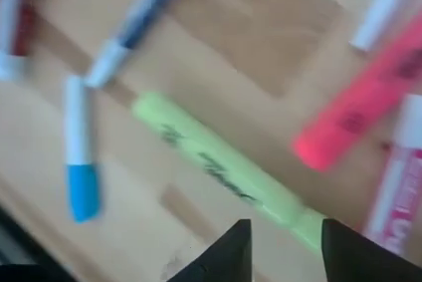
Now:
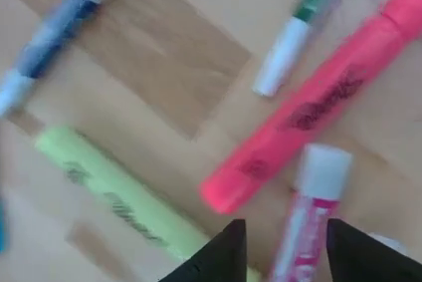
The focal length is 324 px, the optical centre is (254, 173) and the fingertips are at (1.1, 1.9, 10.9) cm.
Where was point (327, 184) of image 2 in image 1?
out of view
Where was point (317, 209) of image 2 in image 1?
[419, 161]
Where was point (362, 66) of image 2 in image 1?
out of view
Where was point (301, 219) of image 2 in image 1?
[400, 172]
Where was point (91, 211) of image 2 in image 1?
[182, 173]
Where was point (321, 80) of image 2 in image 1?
out of view
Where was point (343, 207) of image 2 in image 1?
out of view
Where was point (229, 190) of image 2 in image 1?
[324, 145]
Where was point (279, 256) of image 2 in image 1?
[374, 211]
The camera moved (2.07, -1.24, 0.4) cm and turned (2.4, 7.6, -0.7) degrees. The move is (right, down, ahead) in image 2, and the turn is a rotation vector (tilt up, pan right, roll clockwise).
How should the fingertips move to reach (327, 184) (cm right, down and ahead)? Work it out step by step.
Match in image 1: out of view, so can't triangulate
Depth ≈ 11.9 cm
Right of the camera = (x - centre x) × depth / focal length = (327 - 254) × 11.9 / 324 = 2.7 cm
Down from the camera = (y - centre y) × depth / focal length = (184 - 173) × 11.9 / 324 = 0.4 cm
Offset = (right, down, depth) - fingertips = (2.7, 0.4, 11.9) - (1.1, 1.9, 10.9) = (1.6, -1.5, 1.0) cm
Would closing now pinch that exact spot? maybe
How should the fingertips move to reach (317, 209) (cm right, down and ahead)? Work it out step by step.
Match in image 1: (419, 161)
Lens distortion: small
Without the rotation = (419, 161) rotated by (-2.4, -7.6, 0.7) degrees = (368, 177)
Parallax in x = 368 - 317 = 51 px
Pixels from centre = 368 - 254 = 114 px
Depth = (focal length × move right - pixels from centre × move ahead) / parallax = (324 × 2.07 - 114 × 0.4) / 51 = (670.68 - 45.6) / 51 = 625.08 / 51 = 12.3 cm
Right of the camera = (x - centre x) × depth / focal length = (317 - 254) × 12.3 / 324 = 2.4 cm
Down from the camera = (y - centre y) × depth / focal length = (209 - 173) × 12.3 / 324 = 1.4 cm
Offset = (right, down, depth) - fingertips = (2.4, 1.4, 12.3) - (1.1, 1.9, 10.9) = (1.3, -0.5, 1.4) cm
Would closing now pinch that exact spot? maybe
